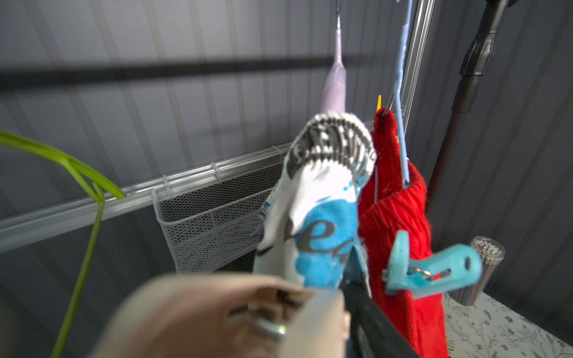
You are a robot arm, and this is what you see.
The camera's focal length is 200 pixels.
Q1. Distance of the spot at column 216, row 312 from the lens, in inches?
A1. About 2.5 in.

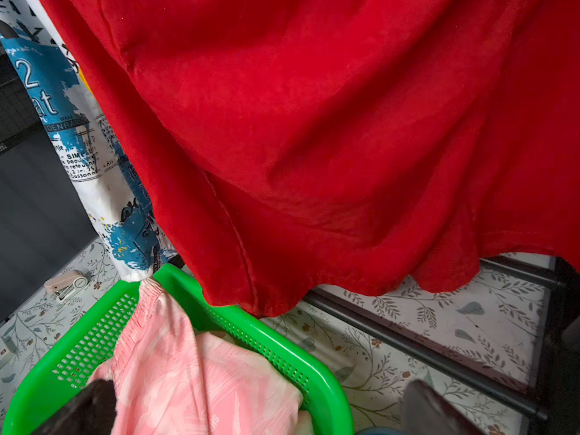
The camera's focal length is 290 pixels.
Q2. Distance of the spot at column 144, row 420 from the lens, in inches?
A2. About 11.9 in.

